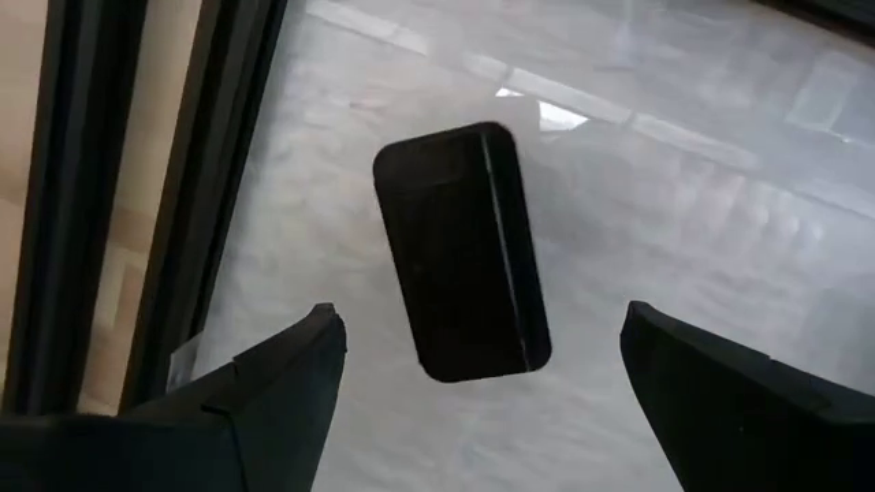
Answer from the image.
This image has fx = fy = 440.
State the lateral offset of the dark frame rail near (82, 205) with respect to the gripper tips. Use inches. Answer: left: 6.1 inches
How much approach distance remains between the fingertips and the dark frame rail near (82, 205) (inches)? Answer: about 3.0 inches
How much up or down, in end-effector terms, separates the jaws' aim from the dark frame rail near (82, 205) (inches)? Answer: up: 0.5 inches
